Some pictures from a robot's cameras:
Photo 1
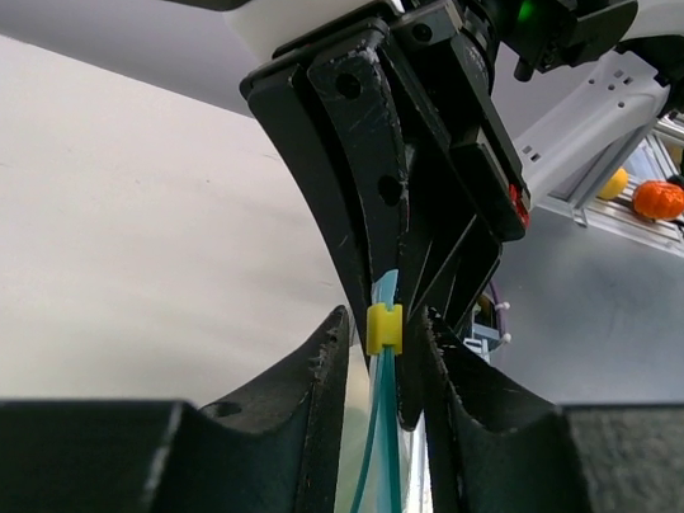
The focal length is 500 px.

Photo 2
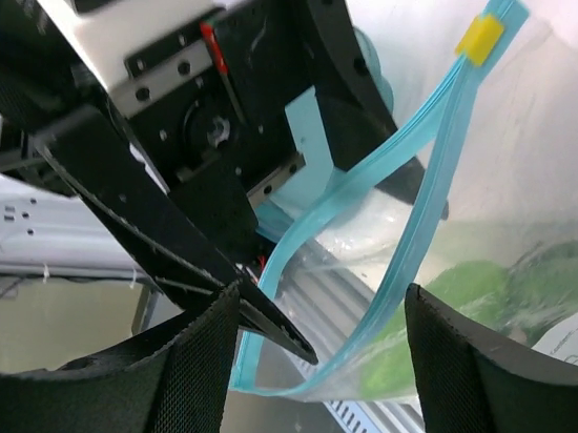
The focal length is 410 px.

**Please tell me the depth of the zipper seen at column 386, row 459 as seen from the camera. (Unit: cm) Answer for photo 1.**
13.7

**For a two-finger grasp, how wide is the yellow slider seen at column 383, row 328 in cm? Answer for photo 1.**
1.1

